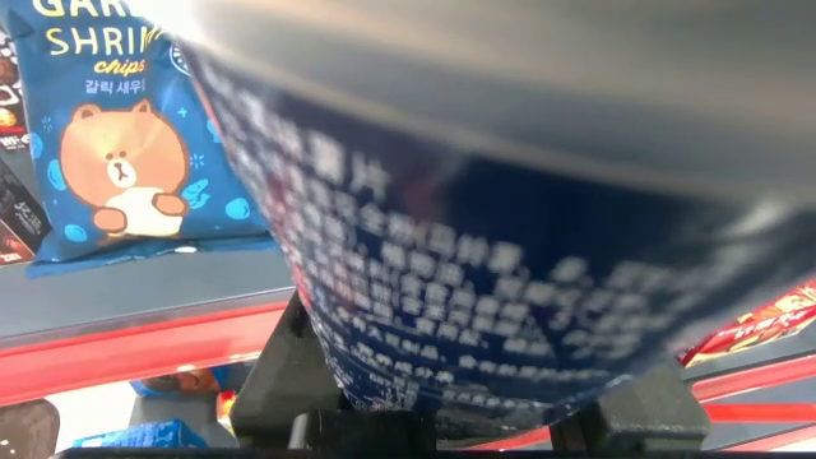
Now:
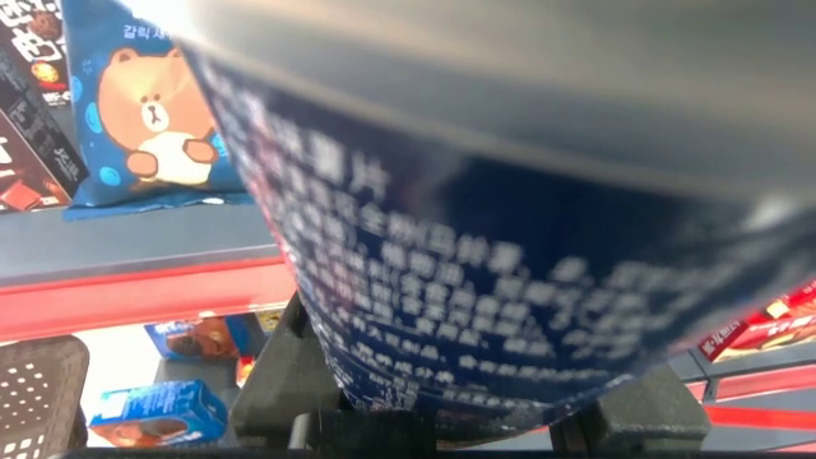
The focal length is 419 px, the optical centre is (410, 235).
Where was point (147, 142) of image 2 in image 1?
[114, 198]
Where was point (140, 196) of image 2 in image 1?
[109, 249]
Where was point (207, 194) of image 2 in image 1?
[179, 243]
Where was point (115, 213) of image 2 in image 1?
[83, 267]
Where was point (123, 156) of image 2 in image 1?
[89, 213]
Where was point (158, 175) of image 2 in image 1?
[127, 229]
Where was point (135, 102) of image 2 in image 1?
[100, 159]
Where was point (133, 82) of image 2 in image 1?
[97, 138]
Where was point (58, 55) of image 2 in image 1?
[14, 99]
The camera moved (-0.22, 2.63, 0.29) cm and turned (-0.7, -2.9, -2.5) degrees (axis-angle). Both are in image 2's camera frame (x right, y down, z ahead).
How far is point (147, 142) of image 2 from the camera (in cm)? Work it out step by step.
In image 1: (114, 198)
Lens distortion: small
Corrected for the turn = (114, 198) rotated by (0.7, 2.9, 2.5) degrees = (146, 182)
Disparity in y = 182 − 142 = 40 px
Pixels from centre = 182 − 235 = -53 px
Depth = (focal length × move down − pixels from centre × move ahead) ÷ disparity = (419 × 2.63 − (-53) × 0.29) ÷ 40 = (1101.97 − (-15.37)) ÷ 40 = 1117.34 ÷ 40 = 27.9 cm
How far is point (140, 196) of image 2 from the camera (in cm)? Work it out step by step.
In image 1: (109, 249)
Lens distortion: small
Corrected for the turn = (109, 249) rotated by (0.7, 2.9, 2.5) degrees = (140, 231)
Disparity in y = 231 − 196 = 35 px
Pixels from centre = 231 − 235 = -4 px
Depth = (focal length × move down − pixels from centre × move ahead) ÷ disparity = (419 × 2.63 − (-4) × 0.29) ÷ 35 = (1101.97 − (-1.16)) ÷ 35 = 1103.13 ÷ 35 = 31.5 cm
